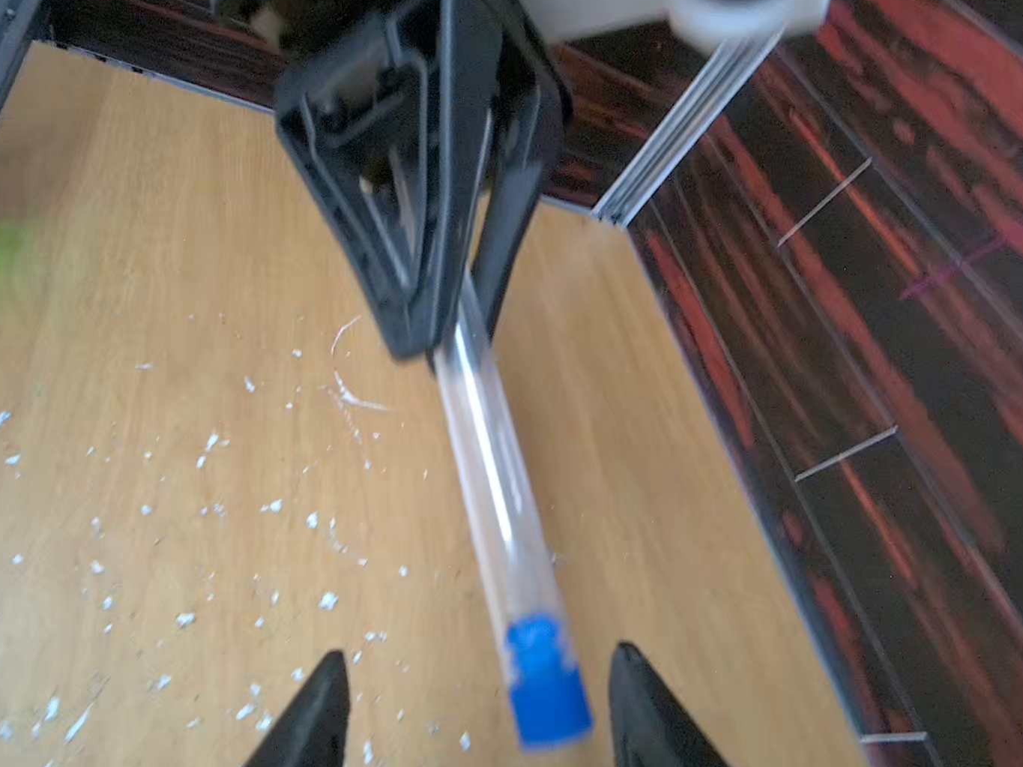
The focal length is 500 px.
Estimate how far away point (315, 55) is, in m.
0.14
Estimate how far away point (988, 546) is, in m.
0.41
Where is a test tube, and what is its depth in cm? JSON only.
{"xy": [545, 698], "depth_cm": 10.0}
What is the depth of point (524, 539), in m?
0.11
